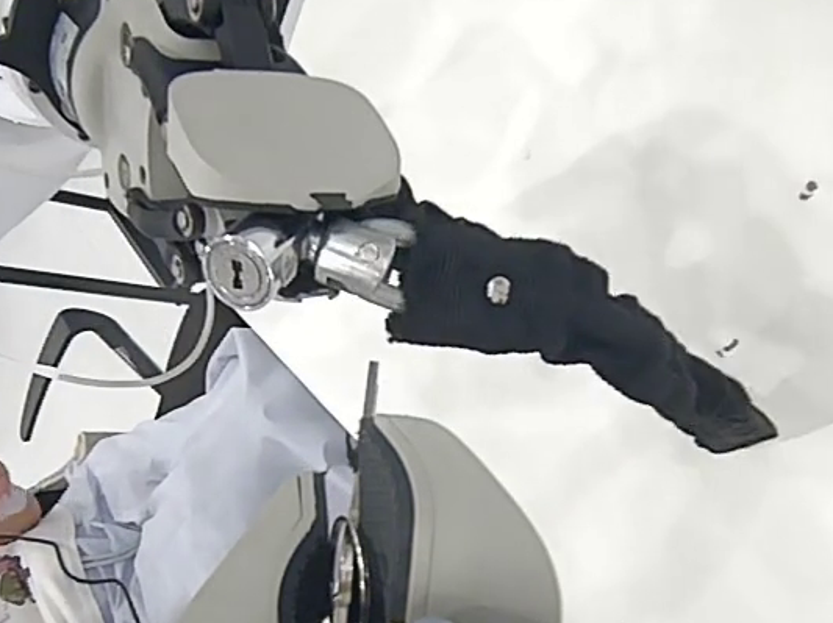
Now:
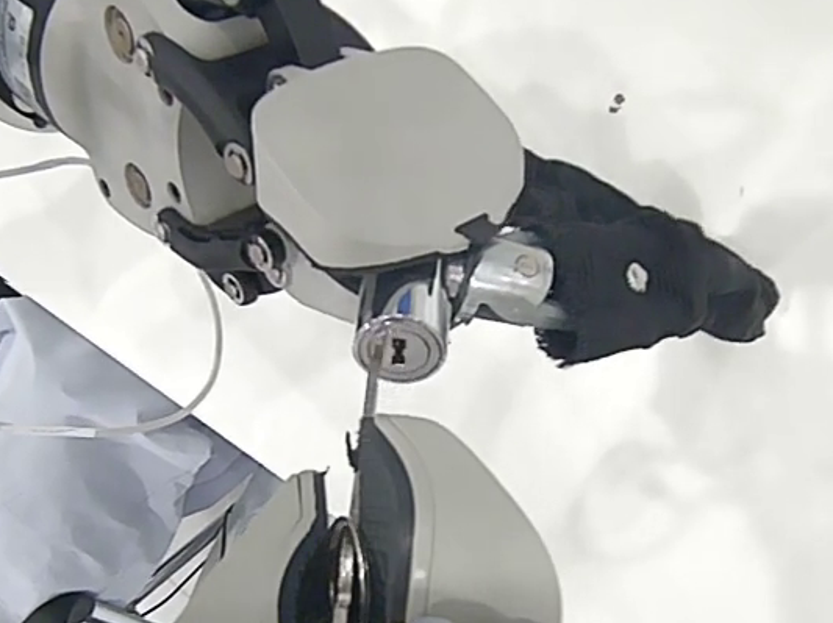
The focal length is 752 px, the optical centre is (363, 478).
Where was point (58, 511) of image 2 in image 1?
[245, 520]
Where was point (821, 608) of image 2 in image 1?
out of view
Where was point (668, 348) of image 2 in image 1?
[832, 450]
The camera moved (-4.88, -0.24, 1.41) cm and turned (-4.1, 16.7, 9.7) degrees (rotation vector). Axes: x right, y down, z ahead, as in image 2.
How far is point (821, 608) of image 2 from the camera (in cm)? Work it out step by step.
Match in image 1: out of view, so can't triangulate
Estimated depth ≈ 37.1 cm
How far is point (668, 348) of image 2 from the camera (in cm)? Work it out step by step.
Match in image 1: (832, 450)
Lens distortion: too large to triangulate
Estimated depth ≈ 38.4 cm
